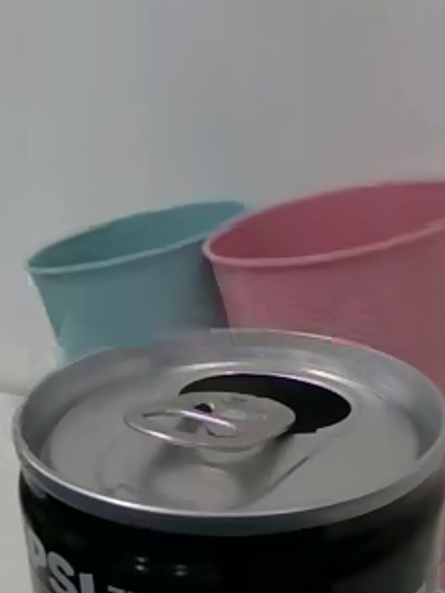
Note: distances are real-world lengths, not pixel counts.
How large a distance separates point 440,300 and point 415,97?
160 mm

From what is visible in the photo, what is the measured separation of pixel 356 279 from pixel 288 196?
0.678ft

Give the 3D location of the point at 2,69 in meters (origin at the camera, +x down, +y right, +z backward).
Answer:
(-0.209, -0.203, -0.705)

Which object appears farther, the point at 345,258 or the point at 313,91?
the point at 313,91

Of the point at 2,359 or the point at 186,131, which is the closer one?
the point at 186,131

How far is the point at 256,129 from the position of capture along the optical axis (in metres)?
0.556

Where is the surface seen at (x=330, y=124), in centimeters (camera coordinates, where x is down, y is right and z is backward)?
(-11.7, 7.4, -51.6)

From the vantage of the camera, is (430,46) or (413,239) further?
(430,46)

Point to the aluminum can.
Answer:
[231,575]

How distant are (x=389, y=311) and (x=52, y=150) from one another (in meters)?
0.436

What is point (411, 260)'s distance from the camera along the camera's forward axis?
364 mm

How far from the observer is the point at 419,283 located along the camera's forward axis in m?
0.369

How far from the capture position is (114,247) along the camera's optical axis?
0.604 metres

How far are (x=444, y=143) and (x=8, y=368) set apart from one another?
62.9 cm

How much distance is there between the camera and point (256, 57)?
53.3cm

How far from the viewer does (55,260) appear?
0.567 metres

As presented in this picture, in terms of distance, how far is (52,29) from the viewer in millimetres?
647

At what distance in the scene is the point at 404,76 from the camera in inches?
18.62
